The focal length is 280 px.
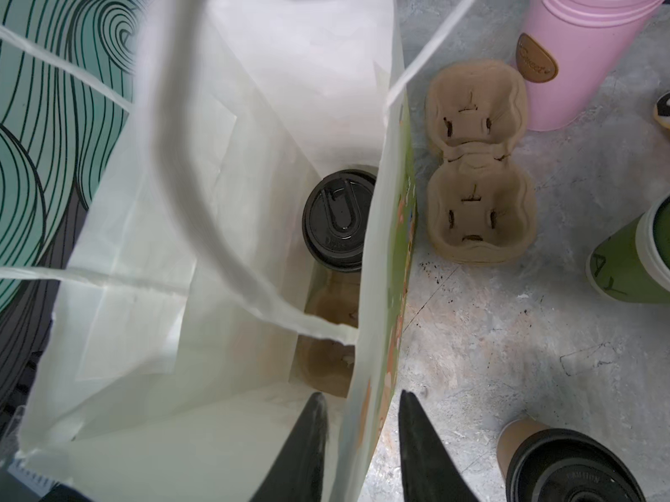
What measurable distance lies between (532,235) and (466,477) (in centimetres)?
24.1

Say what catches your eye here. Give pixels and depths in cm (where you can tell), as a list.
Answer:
- bag (122, 348)
- carrier (331, 343)
- lidded cup (340, 213)
- upright brown cup (566, 469): 18.2 cm

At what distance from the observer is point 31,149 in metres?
0.412

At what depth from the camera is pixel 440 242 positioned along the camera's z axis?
11.03 inches

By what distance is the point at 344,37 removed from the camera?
5.52 inches

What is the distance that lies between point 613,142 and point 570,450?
13.32 inches

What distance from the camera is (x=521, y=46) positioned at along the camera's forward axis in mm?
284

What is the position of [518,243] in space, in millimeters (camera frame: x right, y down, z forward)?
(181, -7, 263)

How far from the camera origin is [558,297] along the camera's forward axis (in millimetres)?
294

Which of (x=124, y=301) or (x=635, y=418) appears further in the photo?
(x=635, y=418)

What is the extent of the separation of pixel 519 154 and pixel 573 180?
0.069 m

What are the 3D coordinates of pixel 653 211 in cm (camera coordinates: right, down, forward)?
(24.7, -2.9, 19.5)

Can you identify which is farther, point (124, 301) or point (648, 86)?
point (648, 86)

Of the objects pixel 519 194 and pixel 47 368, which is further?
pixel 519 194

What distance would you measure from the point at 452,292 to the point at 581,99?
0.253 m

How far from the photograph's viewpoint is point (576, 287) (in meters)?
0.291

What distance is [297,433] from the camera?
0.258ft

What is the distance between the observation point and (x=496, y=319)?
0.306m
